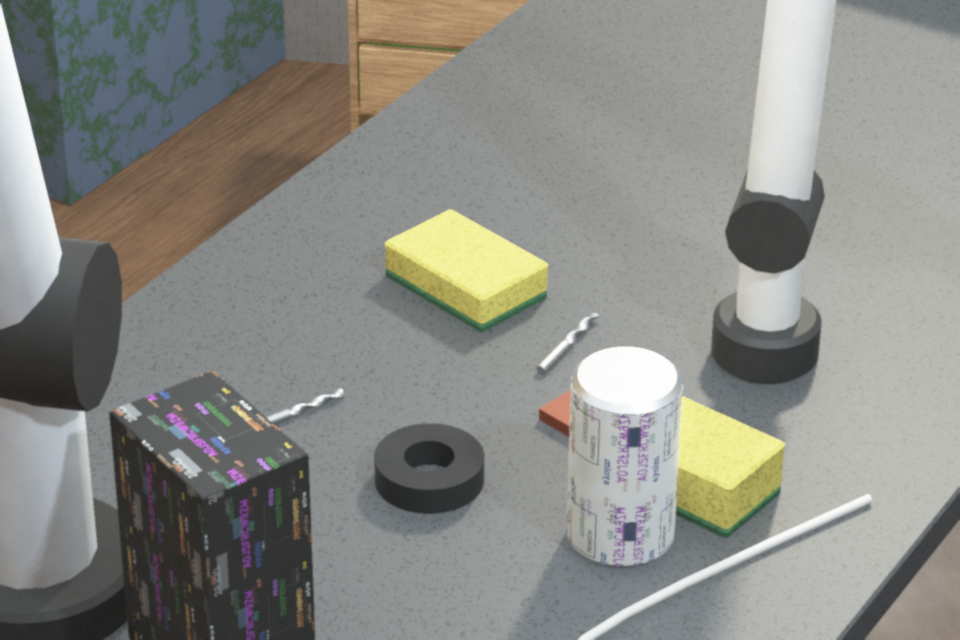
hey which is further back, the can at pixel [623, 456] or the sponge at pixel [466, 270]
Format: JSON

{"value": "sponge"}

what depth is the spot at pixel [354, 472] at
[m] Format: JSON

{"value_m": 1.7}

Guess how far the spot at pixel [827, 32] is from the lens. [m] Format: JSON

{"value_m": 1.7}

The spot at pixel [128, 363] and the spot at pixel [846, 91]: which one is nearer to the camera? Format: JSON

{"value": "spot at pixel [128, 363]"}

Depth reading at the spot at pixel [783, 371] in m? Format: JSON

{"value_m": 1.8}

I'd like the distance from the camera to the spot at pixel [627, 548]. [m] Format: JSON

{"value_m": 1.6}

Depth of the spot at pixel [730, 189] from the viewer in m? Format: JSON

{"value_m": 2.0}

